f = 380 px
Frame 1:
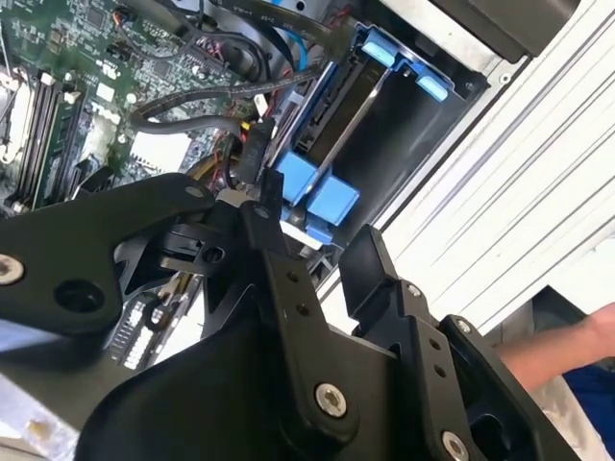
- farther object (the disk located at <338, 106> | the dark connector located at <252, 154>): The disk.
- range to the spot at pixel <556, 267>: 43.0 cm.
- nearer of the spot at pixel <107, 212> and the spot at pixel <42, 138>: The spot at pixel <107, 212>.
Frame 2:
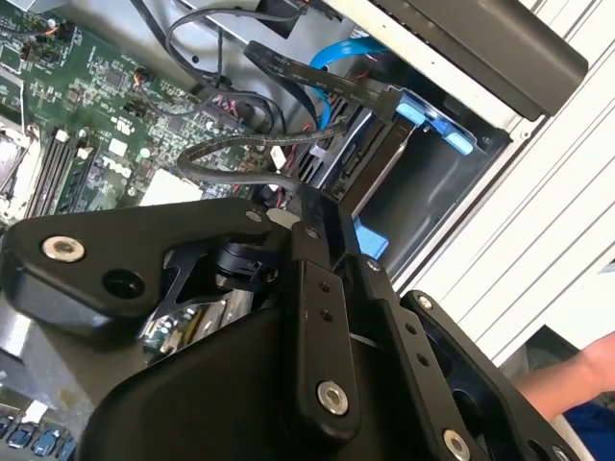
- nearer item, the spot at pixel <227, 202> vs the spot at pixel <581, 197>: The spot at pixel <227, 202>.
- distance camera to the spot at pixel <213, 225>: 10.1 cm.
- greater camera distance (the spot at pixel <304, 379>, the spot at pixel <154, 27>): The spot at pixel <154, 27>.
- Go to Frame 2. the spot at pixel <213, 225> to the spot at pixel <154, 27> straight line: 27.4 cm.
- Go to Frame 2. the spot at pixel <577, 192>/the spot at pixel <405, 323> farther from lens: The spot at pixel <577, 192>.
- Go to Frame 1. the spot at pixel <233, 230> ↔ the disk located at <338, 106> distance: 11.7 cm.
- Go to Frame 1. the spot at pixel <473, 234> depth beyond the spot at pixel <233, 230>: 29.9 cm.
